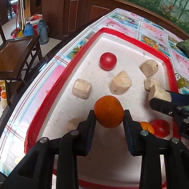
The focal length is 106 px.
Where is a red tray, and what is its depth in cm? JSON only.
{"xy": [83, 49], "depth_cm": 17.7}
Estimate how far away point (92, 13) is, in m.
1.075
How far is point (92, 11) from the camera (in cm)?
105.7
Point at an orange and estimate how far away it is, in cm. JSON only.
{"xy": [108, 111], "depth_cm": 10.1}
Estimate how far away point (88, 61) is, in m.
0.196
